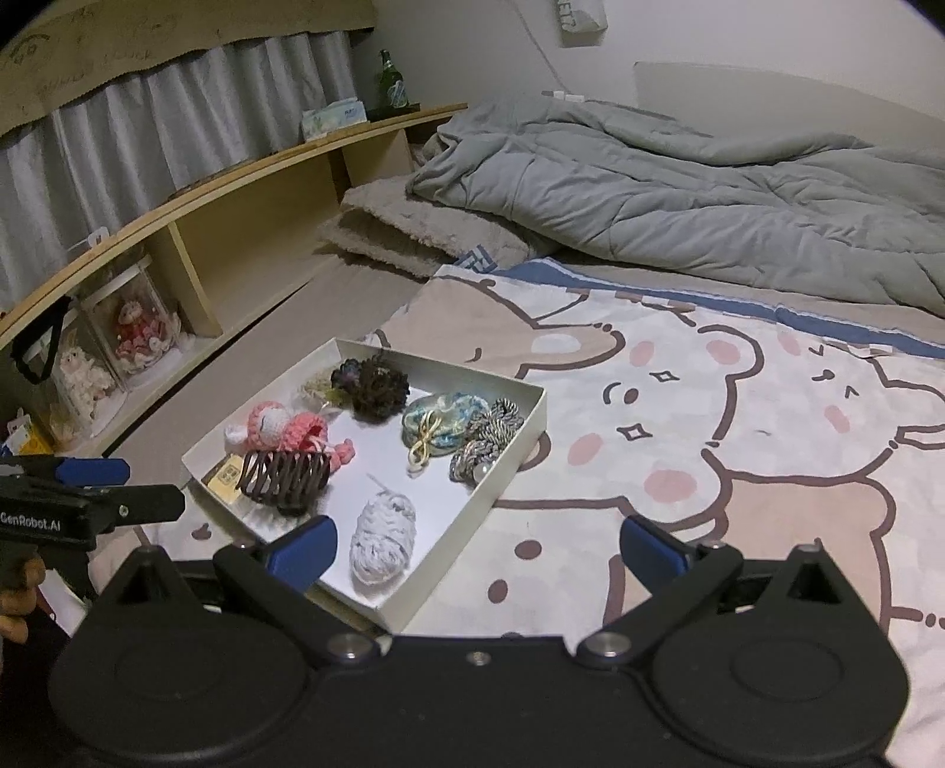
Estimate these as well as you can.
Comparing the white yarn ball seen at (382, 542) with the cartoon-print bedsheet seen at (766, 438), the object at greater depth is the cartoon-print bedsheet.
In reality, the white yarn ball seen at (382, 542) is 48 mm wide.
